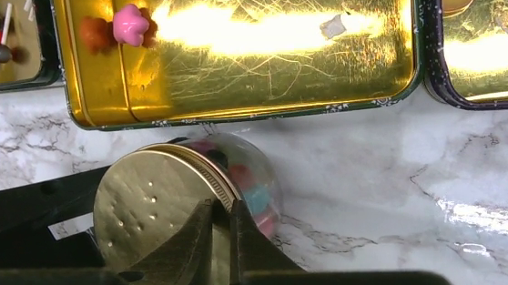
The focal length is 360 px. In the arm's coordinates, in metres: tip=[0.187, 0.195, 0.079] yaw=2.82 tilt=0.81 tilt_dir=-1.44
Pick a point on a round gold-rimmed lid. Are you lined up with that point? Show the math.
Round gold-rimmed lid: at (149, 192)
Where the gripper would land if lowered straight down: (255, 191)
Offset right in the picture ~ -0.037 m
Offset up in the picture ~ 0.004 m
Picture right, in the arm's axes = (cos(yaw), sin(yaw)) = (cos(2.82), sin(2.82)) = (-0.949, 0.316)
Picture up, in the arm's axes = (-sin(yaw), cos(yaw)) = (-0.316, -0.949)
Move = offset right * picture right + offset up * picture up = -0.037 * (-0.949, 0.316) + 0.004 * (-0.316, -0.949) = (0.034, -0.015) m
Target = tip + move = (0.187, 0.195) + (0.034, -0.015) = (0.221, 0.180) m
Distance to move = sqrt(0.034**2 + (-0.015)**2) = 0.037 m
Lined up (within 0.02 m)? 0.037 >= 0.02, so no
